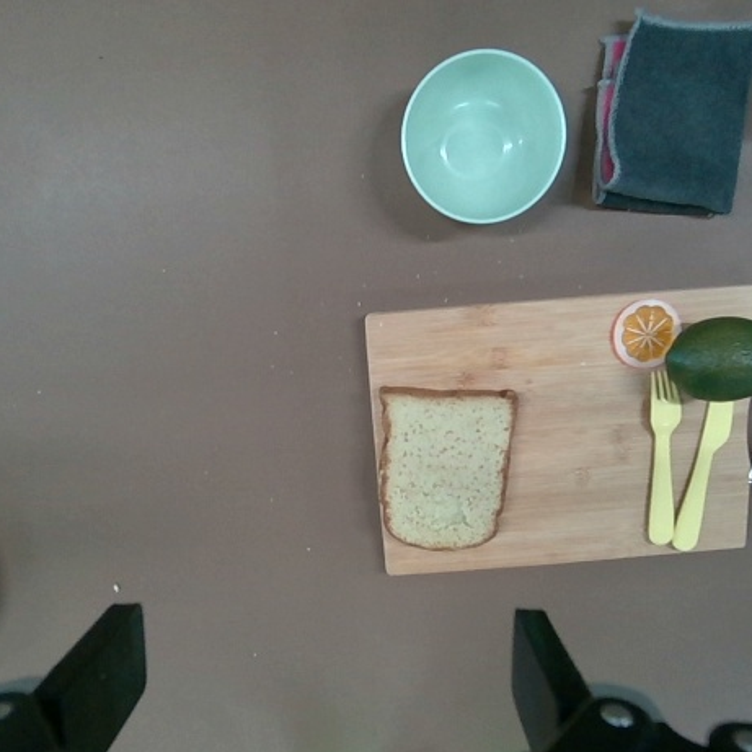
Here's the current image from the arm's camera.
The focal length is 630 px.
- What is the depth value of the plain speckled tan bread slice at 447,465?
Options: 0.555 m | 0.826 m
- 0.555 m
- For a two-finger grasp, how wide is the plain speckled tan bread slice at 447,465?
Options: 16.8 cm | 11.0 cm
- 11.0 cm
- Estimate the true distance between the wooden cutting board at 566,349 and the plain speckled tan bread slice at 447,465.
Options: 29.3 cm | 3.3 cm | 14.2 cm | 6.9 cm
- 14.2 cm
